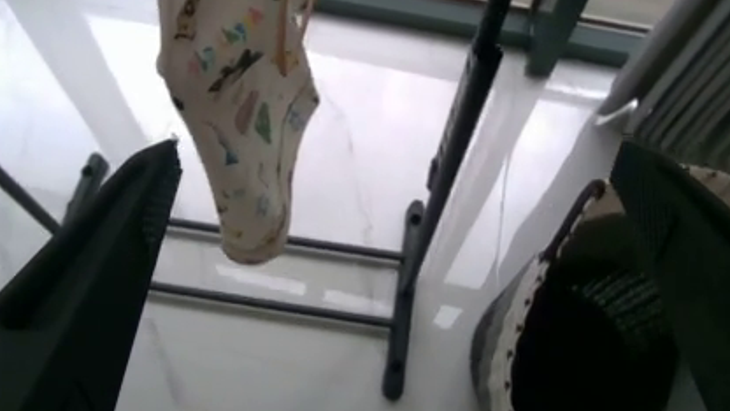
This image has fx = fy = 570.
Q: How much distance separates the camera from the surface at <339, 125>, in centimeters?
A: 133.4 cm
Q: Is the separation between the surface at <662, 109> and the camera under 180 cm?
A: Yes
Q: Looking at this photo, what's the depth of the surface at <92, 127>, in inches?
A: 50.6 in
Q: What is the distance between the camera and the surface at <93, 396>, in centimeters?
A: 15.6 cm
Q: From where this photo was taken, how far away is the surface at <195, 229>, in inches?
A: 46.7 in
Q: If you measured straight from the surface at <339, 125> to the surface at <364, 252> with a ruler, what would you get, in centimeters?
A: 33.0 cm
